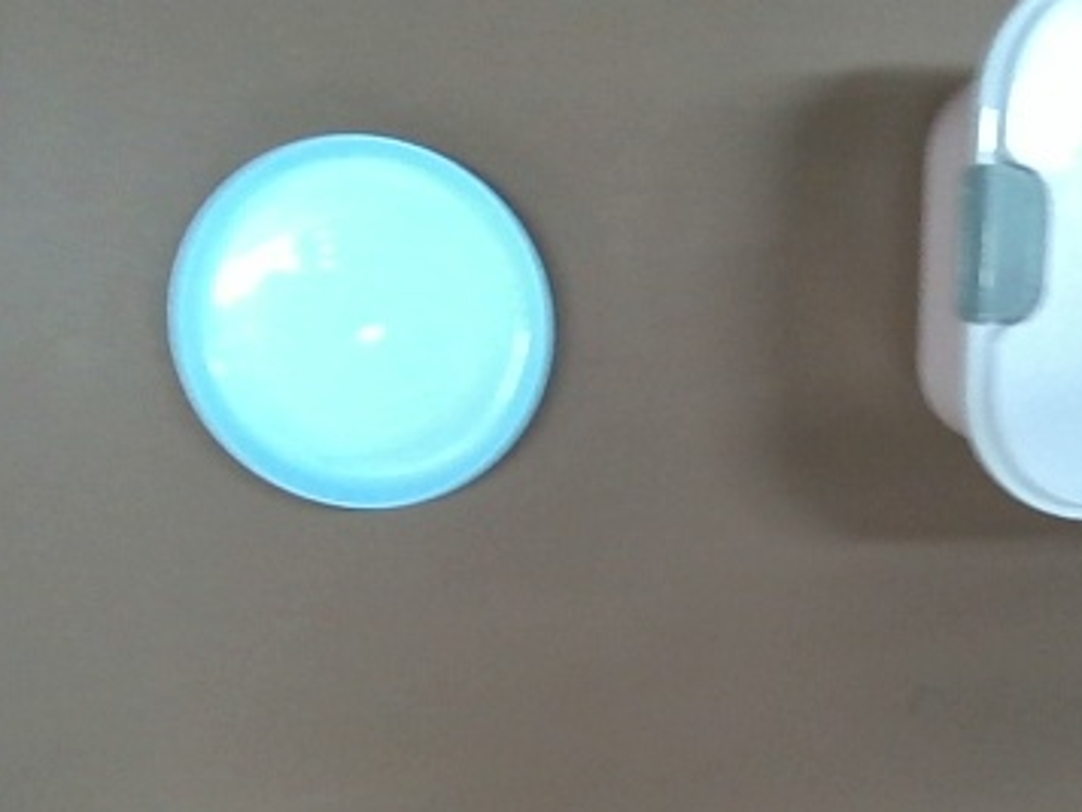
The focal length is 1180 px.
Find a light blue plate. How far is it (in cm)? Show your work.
Location: (363, 314)
Opposite edges: (171, 320), (551, 320)
Apparent span = 551 − 171 = 380 px
Real span ≈ 18.7 cm
Depth = focal length × real span ÷ apparent span = 1180 × 18.7 ÷ 380 = 58.1 cm
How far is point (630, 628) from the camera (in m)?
0.664
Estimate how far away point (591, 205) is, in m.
0.616
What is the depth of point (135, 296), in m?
0.589
